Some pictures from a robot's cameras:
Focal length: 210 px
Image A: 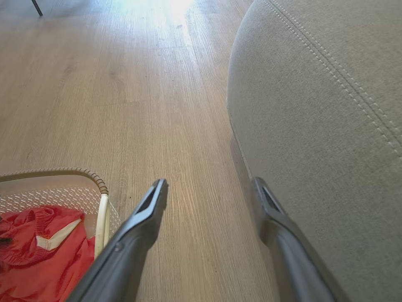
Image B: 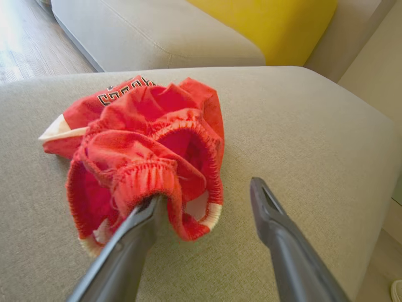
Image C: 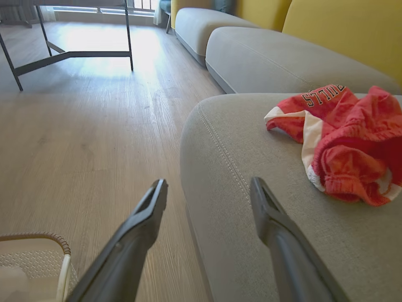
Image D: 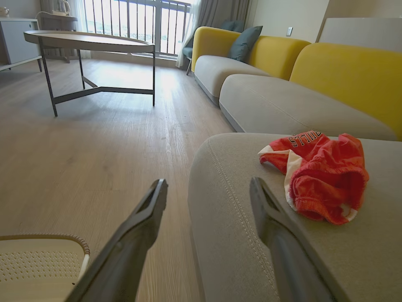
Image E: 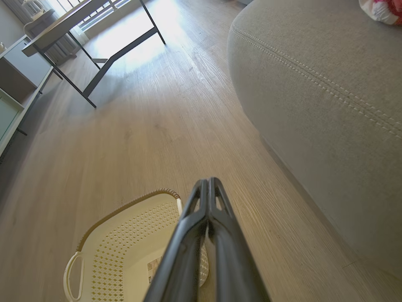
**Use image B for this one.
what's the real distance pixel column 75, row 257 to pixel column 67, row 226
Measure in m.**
0.028 m

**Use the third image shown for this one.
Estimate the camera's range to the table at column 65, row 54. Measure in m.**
1.328 m

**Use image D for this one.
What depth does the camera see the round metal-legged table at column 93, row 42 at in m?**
1.136 m

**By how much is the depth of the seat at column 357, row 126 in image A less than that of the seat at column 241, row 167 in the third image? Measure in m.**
0.134 m

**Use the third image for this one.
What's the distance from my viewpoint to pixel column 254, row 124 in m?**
0.339 m

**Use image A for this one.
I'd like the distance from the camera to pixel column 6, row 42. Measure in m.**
0.889 m

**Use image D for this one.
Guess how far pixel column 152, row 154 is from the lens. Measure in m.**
1.080 m

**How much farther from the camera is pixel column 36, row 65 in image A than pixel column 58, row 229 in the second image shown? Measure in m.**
0.610 m

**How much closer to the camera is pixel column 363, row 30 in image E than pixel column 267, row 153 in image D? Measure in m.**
0.181 m

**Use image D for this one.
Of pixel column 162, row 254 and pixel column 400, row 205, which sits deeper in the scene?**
pixel column 162, row 254

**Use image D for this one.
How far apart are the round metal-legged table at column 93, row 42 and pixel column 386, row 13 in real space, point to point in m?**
2.067 m

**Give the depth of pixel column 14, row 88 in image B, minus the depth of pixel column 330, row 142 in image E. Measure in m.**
0.056 m

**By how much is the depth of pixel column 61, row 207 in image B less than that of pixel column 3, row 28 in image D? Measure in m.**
1.322 m

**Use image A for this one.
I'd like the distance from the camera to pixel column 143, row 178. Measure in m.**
0.497 m

